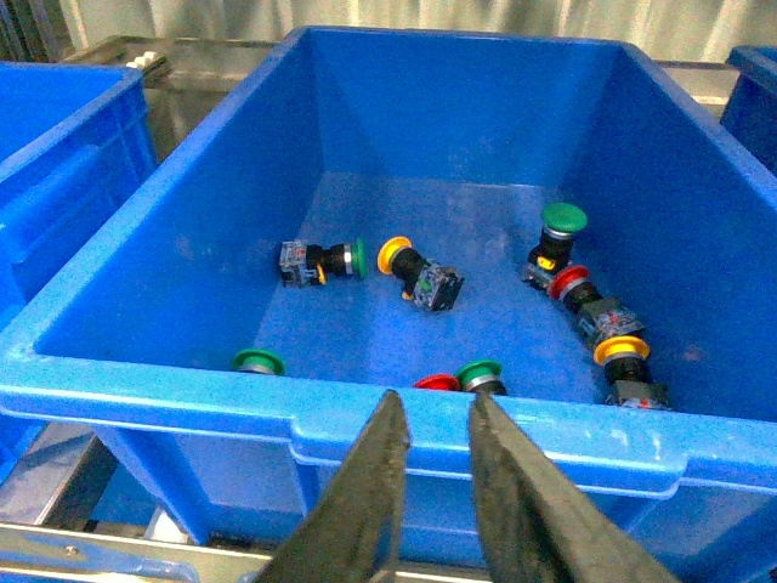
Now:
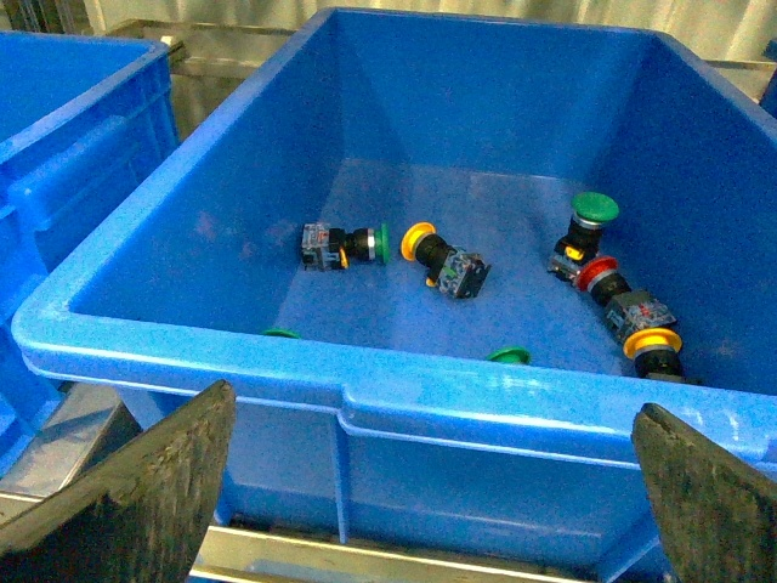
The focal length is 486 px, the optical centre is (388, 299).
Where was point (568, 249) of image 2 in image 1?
[540, 259]
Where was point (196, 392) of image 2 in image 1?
[158, 428]
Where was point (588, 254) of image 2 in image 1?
[559, 263]
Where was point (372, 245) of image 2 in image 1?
[348, 261]
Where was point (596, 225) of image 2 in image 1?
[567, 235]
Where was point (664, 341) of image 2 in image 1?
[632, 349]
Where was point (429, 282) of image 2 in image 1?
[405, 295]
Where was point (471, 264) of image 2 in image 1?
[444, 277]
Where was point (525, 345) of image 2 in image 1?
[497, 356]
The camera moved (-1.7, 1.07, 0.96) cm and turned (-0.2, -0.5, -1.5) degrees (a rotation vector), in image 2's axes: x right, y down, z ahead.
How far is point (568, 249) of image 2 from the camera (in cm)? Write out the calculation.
Same point in image 1: (540, 259)
Lens distortion: small
With the camera's turn undone = (540, 259) rotated by (0.2, 0.5, 1.5) degrees = (546, 261)
Shift in x = 546 - 568 = -22 px
Pixels from centre = 546 - 388 = 158 px
Depth = (focal length * move right - pixels from centre * move ahead) / shift = (486 * (-1.7) - 158 * 0.96) / (-22) = (-826.2 - 151.68) / (-22) = -977.88 / (-22) = 44.4 cm
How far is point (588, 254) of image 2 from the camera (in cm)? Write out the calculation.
Same point in image 1: (559, 263)
Lens distortion: small
With the camera's turn undone = (559, 263) rotated by (0.2, 0.5, 1.5) degrees = (565, 266)
Shift in x = 565 - 588 = -23 px
Pixels from centre = 565 - 388 = 177 px
Depth = (focal length * move right - pixels from centre * move ahead) / shift = (486 * (-1.7) - 177 * 0.96) / (-23) = (-826.2 - 169.92) / (-23) = -996.12 / (-23) = 43.3 cm
